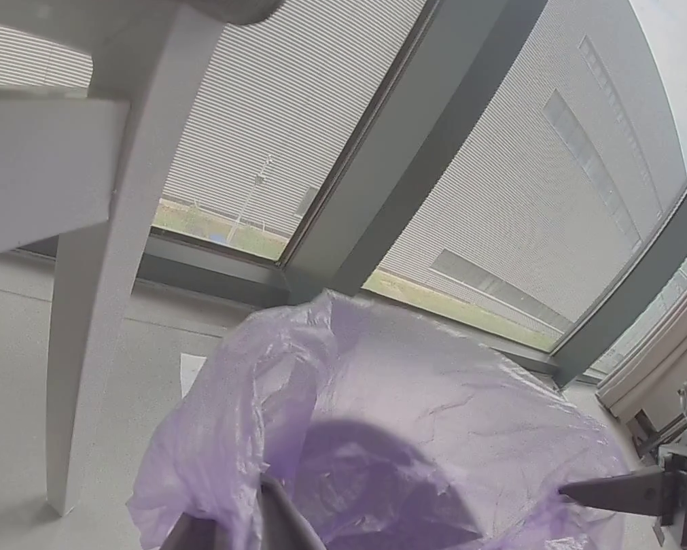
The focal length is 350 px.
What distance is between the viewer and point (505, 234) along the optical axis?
95.1cm

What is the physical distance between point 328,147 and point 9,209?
2.033 ft

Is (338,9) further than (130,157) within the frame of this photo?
Yes

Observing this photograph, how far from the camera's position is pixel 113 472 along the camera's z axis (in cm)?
29.6

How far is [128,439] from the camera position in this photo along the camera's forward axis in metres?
0.339

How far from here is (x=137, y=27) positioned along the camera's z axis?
68 millimetres

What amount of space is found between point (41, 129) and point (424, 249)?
849 mm

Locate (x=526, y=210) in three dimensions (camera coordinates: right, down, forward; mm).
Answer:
(488, -168, 922)

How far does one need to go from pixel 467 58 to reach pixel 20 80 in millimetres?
657

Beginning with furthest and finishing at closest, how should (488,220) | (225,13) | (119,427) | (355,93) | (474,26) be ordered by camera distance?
(488,220) → (355,93) → (474,26) → (119,427) → (225,13)

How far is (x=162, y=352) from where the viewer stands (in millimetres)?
467

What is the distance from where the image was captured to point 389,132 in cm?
56.3

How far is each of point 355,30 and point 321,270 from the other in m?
0.410

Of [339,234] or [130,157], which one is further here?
[339,234]

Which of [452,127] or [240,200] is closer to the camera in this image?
[452,127]

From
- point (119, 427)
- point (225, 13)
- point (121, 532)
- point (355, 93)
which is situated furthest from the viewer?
point (355, 93)

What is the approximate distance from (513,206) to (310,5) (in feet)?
2.188

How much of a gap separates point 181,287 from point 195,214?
0.139m

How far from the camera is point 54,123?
0.184 ft

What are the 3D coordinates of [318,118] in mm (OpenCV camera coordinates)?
(-33, -271, 595)

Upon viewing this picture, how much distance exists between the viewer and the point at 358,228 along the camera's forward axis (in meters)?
0.577

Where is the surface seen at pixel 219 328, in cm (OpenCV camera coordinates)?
(-21.4, 9.5, 58.7)

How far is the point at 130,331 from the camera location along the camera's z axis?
1.516ft
